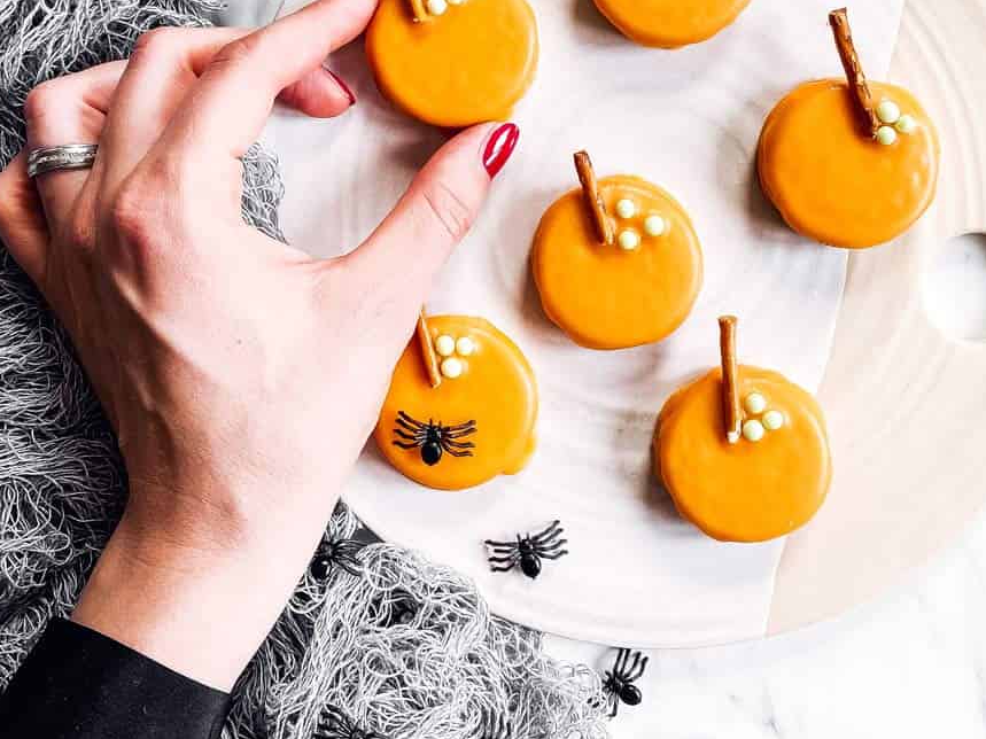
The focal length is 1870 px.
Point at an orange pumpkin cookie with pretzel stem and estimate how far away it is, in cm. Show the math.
Pixel: (849, 156)
Edges: (831, 13), (868, 244)
Size in the image = sqrt((868 - 831)**2 + (244 - 13)**2) = 234 px
Physical size ~ 6.5 cm
Distance = focal length * physical size / size in the image = 1870 * 6.5 / 234 = 51.9 cm
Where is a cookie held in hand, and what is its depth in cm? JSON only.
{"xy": [452, 40], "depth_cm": 52.4}
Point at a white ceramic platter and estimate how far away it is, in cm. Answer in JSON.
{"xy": [706, 156], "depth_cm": 54.5}
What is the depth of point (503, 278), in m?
0.55
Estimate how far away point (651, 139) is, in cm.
54.5
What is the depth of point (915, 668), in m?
0.56
